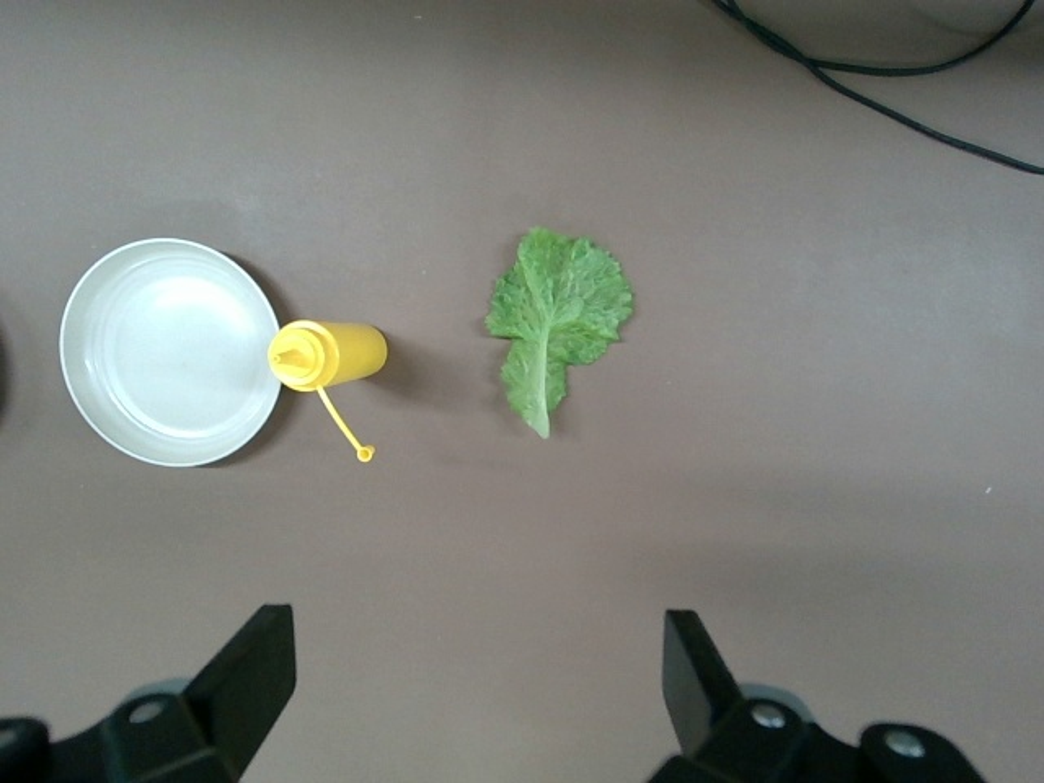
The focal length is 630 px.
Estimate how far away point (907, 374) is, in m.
0.547
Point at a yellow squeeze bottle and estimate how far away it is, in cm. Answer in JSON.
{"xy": [314, 354], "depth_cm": 41.4}
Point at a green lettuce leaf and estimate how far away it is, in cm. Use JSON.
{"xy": [560, 305], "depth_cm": 53.5}
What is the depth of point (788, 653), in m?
0.578
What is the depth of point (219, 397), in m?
0.565
